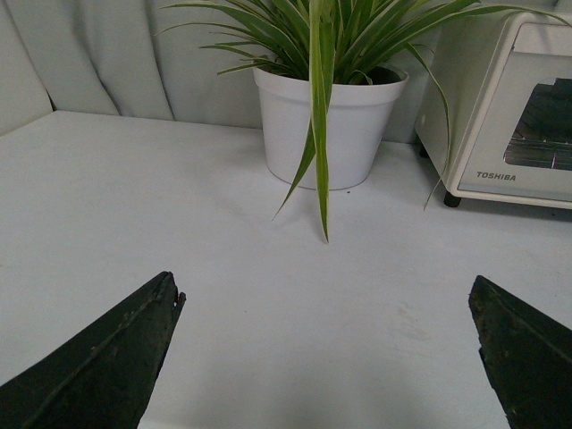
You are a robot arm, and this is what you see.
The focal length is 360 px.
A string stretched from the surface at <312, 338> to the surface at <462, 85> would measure 304 mm.
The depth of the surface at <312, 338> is 253 mm.
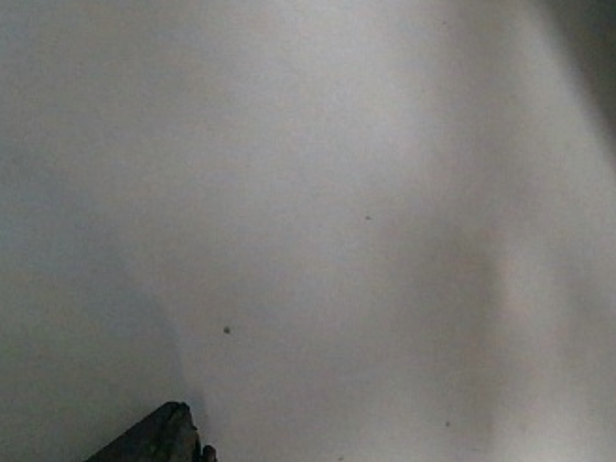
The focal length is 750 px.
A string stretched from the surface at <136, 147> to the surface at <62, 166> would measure 10 mm.
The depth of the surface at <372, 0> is 137 mm.
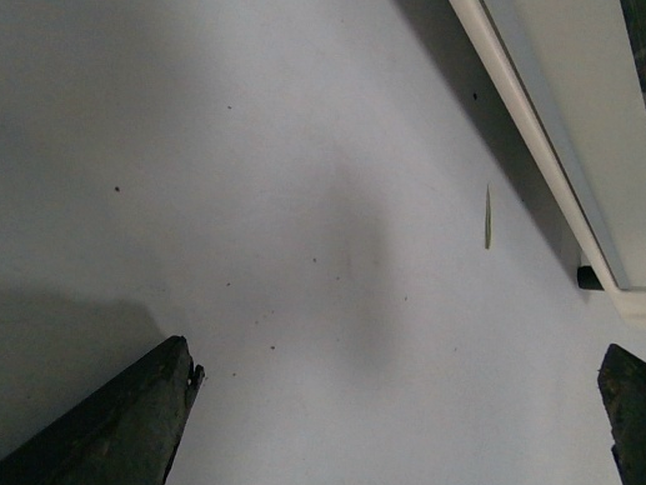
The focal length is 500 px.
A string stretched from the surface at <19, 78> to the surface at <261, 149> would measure 53 mm.
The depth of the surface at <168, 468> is 89 mm.
